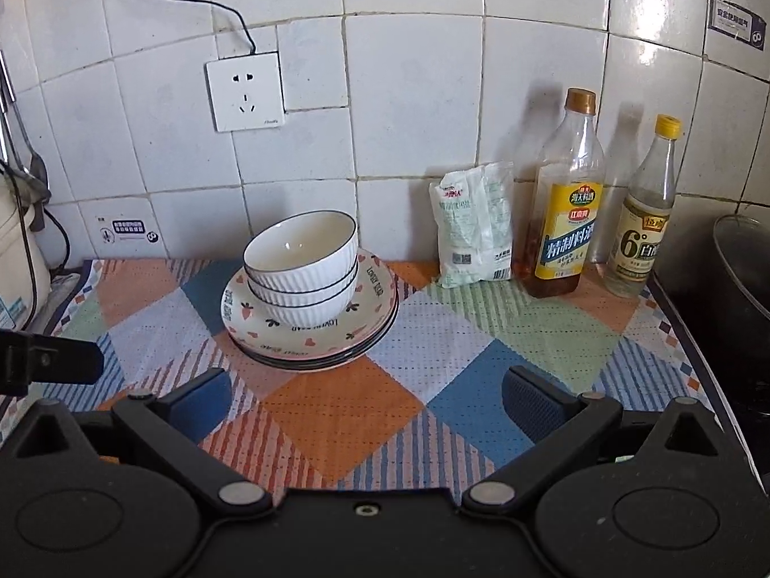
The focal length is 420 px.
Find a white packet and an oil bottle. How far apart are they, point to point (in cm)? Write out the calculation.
White packet: pixel (471, 201), depth ≈ 49.7 cm
Oil bottle: pixel (572, 163), depth ≈ 42.1 cm
Difference in the image plane ≈ 10.9 cm
Depth difference = 49.7 - 42.1 = 7.6 cm
Straight-line distance = √(difference in the image plane² + depth difference²) = √(10.9² + 7.6²) = 13.3 cm
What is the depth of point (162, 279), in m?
0.588
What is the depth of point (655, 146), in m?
0.408
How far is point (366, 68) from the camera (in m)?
0.438
